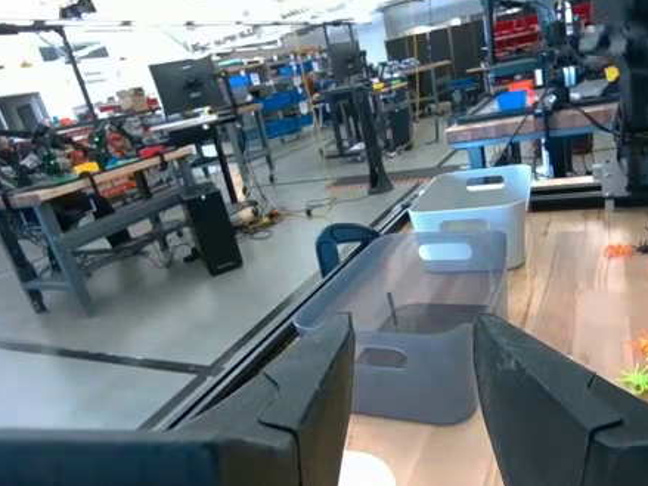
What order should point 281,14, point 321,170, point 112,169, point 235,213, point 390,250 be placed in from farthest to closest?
point 321,170 > point 281,14 > point 235,213 > point 112,169 > point 390,250

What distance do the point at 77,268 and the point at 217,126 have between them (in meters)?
1.418

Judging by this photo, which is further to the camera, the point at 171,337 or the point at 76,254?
the point at 76,254

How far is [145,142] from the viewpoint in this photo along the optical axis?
3715mm

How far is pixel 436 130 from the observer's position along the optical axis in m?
5.500

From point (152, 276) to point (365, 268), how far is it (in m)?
3.554

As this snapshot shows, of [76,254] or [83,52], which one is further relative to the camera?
[83,52]

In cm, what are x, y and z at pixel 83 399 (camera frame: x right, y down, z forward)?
(-109.7, 72.1, 229.2)

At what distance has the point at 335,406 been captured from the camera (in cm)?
7.9

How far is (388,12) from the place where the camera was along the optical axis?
5017 millimetres

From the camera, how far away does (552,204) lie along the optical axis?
694 millimetres

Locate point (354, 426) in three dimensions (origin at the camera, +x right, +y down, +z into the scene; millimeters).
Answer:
(24, 140, 361)

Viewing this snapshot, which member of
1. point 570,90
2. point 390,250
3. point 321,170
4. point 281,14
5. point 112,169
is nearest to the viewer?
point 390,250

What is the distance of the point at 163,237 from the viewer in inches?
146.24

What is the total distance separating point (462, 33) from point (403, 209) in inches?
192.52

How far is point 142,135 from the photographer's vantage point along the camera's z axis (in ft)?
12.151

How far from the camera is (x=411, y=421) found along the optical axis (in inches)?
13.76

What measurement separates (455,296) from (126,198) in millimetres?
3557

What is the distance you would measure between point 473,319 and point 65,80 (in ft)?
14.110

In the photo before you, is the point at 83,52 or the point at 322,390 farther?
the point at 83,52

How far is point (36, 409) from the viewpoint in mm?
2312

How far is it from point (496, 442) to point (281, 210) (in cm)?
472.9

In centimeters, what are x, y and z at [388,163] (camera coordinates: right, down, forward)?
(74.6, -89.9, 539.1)
